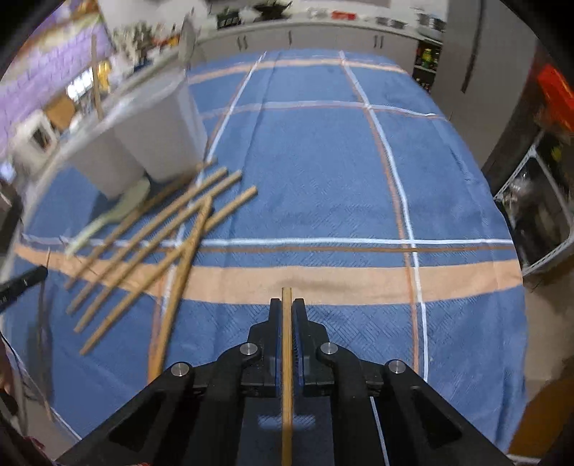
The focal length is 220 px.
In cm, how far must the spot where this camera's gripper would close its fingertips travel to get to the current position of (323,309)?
2.6

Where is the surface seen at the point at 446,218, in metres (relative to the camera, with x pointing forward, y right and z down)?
(0.151, 0.141, -0.026)

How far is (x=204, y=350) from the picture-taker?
131 millimetres

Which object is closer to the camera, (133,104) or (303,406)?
(303,406)

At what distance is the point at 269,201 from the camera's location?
17.7cm

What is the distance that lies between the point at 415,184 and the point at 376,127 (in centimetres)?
9.0

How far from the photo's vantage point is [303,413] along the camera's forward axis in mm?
107

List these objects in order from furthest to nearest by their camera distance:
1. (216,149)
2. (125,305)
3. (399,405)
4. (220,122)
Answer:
(220,122), (216,149), (125,305), (399,405)

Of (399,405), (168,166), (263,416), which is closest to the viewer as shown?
(399,405)

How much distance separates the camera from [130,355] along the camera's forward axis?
131 millimetres

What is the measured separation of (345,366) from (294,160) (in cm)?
17.9

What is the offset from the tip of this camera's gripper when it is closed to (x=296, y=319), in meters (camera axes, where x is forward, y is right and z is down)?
(-0.032, 0.005, -0.004)

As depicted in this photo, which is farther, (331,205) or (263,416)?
(331,205)

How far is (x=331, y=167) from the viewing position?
7.32 inches

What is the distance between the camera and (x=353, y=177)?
0.587ft

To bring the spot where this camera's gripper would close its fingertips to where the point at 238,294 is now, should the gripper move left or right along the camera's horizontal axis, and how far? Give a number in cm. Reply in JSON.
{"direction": "left", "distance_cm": 3.1}

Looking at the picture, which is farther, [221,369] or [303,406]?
[303,406]

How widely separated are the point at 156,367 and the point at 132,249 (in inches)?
4.35

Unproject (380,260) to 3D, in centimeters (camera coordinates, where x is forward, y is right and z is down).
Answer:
(14.5, 6.8, 0.9)

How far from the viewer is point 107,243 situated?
18.0cm

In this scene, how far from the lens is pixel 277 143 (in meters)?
0.209

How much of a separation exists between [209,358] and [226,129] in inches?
9.50

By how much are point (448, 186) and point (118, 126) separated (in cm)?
30.8

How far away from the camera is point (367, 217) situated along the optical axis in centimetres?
16.0

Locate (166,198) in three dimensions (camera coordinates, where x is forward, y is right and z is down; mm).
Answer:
(195, -117, -50)

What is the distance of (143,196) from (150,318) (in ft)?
0.402

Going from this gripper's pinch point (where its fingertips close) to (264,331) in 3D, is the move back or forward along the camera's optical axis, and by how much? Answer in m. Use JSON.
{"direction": "back", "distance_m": 0.041}
